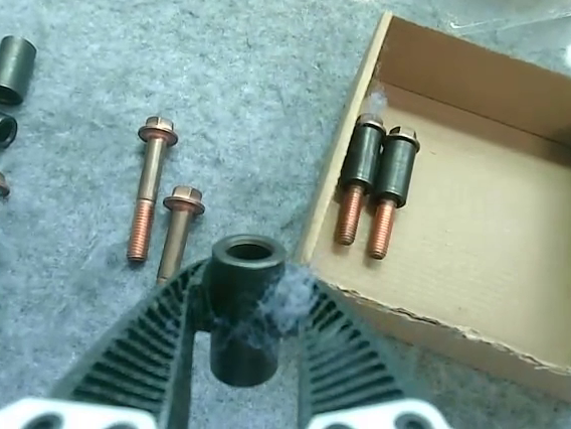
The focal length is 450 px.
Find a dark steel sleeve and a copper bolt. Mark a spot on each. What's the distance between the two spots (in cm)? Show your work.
Dark steel sleeve: at (6, 87), depth ≈ 23.3 cm
Copper bolt: at (156, 132), depth ≈ 23.3 cm
Offset across the image ≈ 8.0 cm
Depth offset = 23.3 - 23.3 = 0.0 cm
Total distance = √(offset across the image² + depth offset²) = √(8.0² + 0.0²) = 8.0 cm
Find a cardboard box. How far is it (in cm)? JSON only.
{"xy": [476, 280], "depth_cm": 23.3}
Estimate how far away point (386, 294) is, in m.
0.22
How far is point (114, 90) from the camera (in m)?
0.26
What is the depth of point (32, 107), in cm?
24.6
